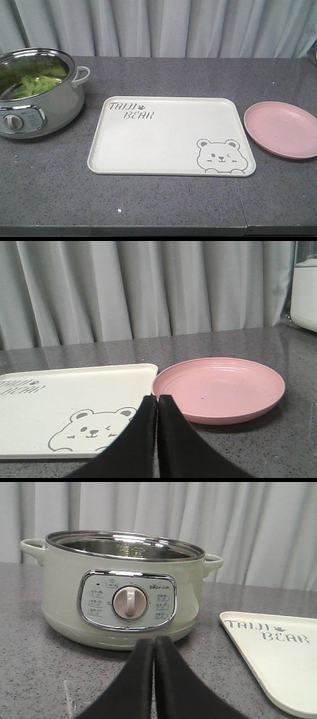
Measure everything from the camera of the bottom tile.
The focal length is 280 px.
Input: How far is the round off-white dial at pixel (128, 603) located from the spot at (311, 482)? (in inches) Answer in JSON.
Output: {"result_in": 26.7}
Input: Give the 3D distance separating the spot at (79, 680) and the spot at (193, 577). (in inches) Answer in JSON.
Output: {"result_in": 7.5}
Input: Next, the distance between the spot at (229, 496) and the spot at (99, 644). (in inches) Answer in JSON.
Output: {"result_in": 22.2}
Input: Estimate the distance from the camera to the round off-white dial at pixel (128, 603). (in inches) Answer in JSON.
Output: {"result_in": 12.5}
